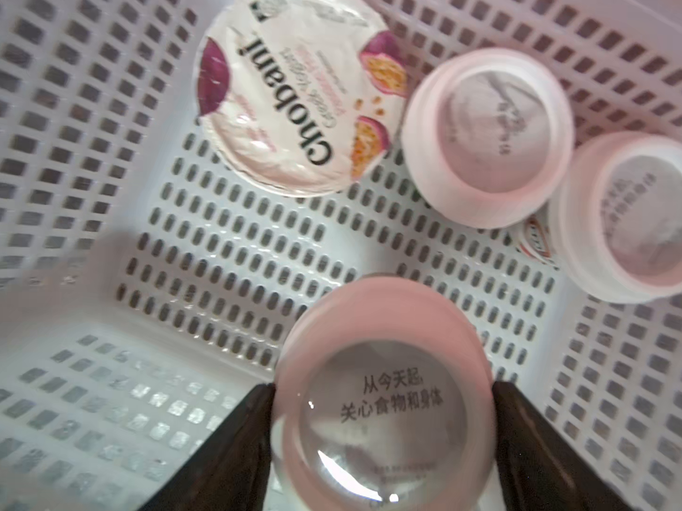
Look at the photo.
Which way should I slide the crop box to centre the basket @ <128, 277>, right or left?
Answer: Left
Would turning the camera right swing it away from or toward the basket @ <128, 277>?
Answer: Away from
